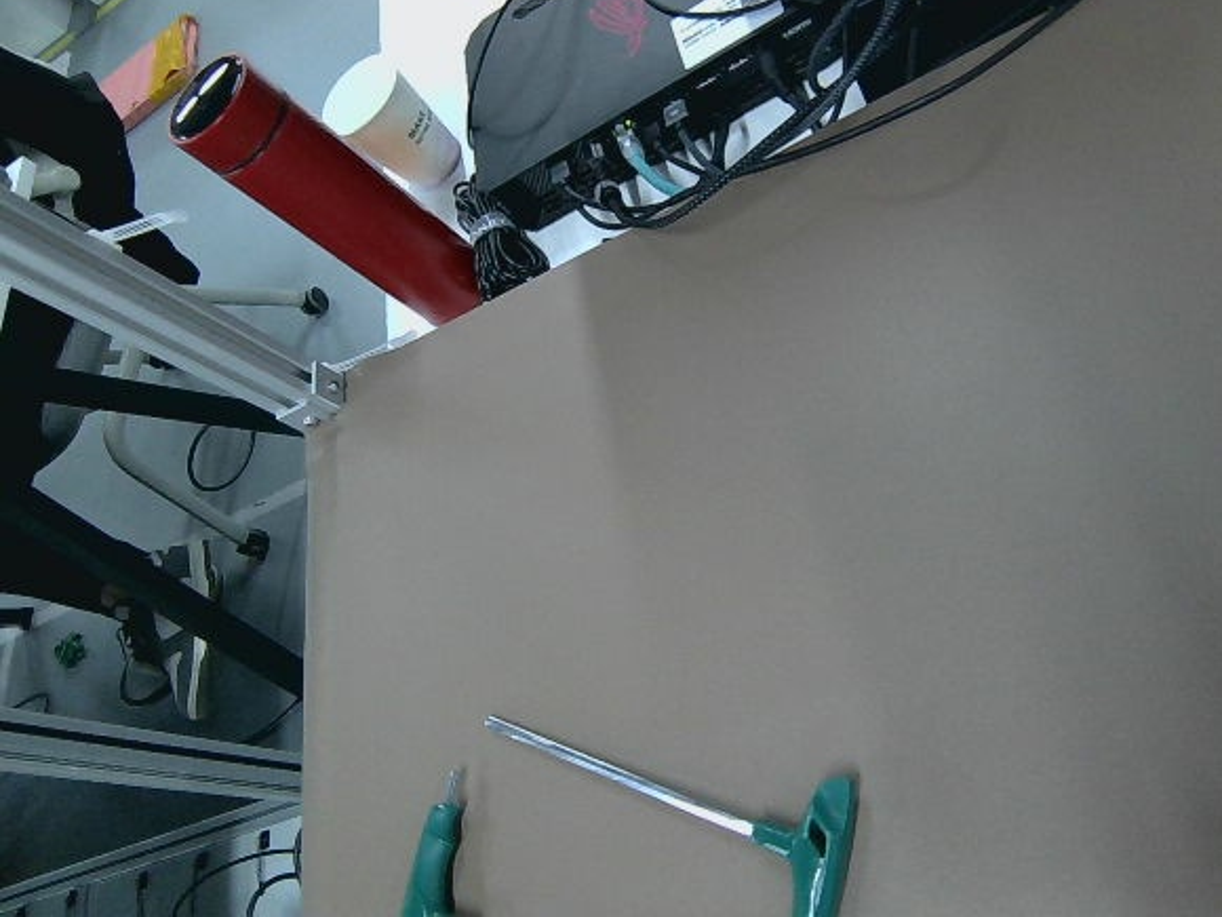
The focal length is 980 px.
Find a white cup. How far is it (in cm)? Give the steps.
Pixel: (376, 114)
Edge pixels: (341, 77), (443, 178)
Size in the image = sqrt((443 - 341)^2 + (178 - 77)^2) = 144 px
Actual size ≈ 10.7 cm
Distance from the camera = focal length * actual size / size in the image = 980 * 10.7 / 144 = 72.8 cm
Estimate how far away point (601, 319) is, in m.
0.56
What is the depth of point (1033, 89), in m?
0.48
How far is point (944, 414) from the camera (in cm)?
43.5
